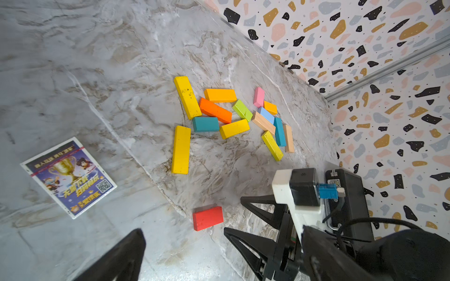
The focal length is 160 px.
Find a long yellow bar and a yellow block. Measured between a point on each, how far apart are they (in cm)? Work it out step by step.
Long yellow bar: pixel (269, 141), depth ≈ 47.0 cm
Yellow block: pixel (188, 97), depth ≈ 35.1 cm
Difference in the image plane ≈ 23.3 cm
Depth difference = 47.0 − 35.1 = 11.9 cm
Straight-line distance = √(difference in the image plane² + depth difference²) = √(23.3² + 11.9²) = 26.2 cm
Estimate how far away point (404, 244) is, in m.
0.14
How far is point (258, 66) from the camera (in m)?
0.55
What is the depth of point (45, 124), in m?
0.23
